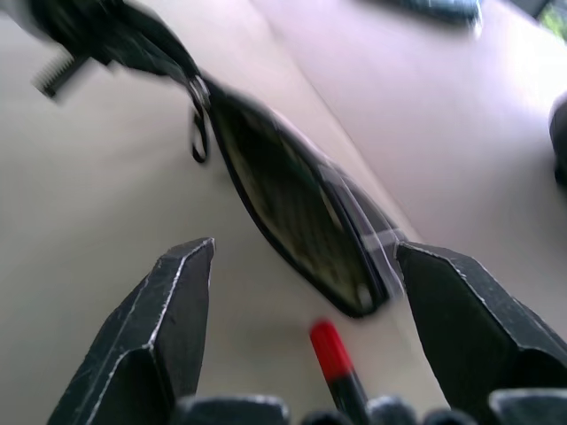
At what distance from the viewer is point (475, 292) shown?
0.219 ft

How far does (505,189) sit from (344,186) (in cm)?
19.4

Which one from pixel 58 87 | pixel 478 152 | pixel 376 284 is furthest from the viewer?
pixel 478 152

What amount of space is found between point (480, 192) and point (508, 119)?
0.109m

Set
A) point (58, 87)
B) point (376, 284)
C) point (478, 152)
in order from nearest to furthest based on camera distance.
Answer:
point (376, 284) → point (58, 87) → point (478, 152)

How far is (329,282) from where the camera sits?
17.2cm

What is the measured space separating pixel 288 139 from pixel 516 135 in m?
0.270

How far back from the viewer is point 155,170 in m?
0.244

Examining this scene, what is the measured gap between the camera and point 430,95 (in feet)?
1.125

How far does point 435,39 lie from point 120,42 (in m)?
0.358

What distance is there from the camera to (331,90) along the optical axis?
32.7 cm

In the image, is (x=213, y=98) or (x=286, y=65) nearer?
(x=213, y=98)

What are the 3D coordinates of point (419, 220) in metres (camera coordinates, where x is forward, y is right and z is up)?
(0.260, 0.105, -0.006)

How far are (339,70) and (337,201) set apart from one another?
22.7cm

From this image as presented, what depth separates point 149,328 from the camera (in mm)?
60

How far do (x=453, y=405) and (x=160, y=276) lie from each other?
66mm

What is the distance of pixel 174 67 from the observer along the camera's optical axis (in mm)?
201

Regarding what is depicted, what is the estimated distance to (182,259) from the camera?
0.253ft

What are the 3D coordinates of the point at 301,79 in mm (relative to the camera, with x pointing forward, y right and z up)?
(331, 22, 126)

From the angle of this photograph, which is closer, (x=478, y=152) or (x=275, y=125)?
(x=275, y=125)

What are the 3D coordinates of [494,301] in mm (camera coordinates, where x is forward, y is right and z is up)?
(65, 41, -17)

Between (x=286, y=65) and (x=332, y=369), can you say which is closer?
(x=332, y=369)

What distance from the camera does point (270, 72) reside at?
0.331m
